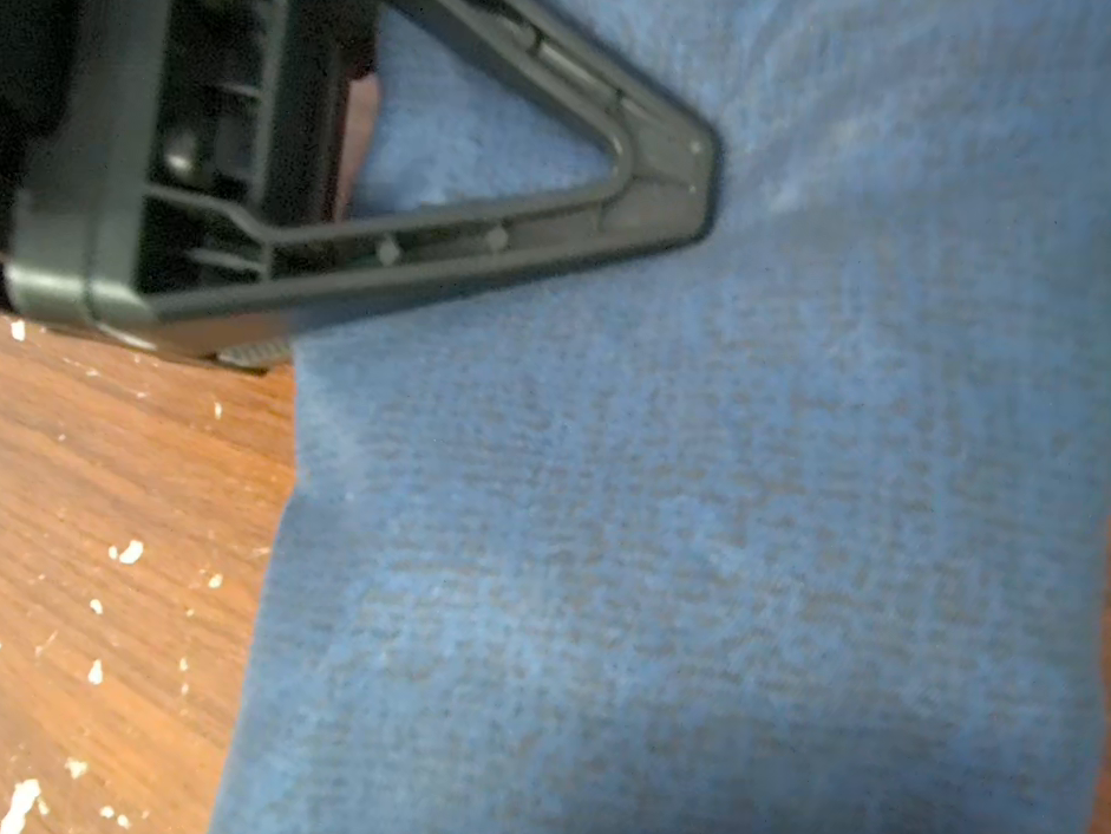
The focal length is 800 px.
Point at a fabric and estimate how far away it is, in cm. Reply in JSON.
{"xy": [679, 653], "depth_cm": 9.5}
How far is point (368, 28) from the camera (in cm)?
12.8
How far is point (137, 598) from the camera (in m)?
0.176
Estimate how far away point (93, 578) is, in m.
0.183
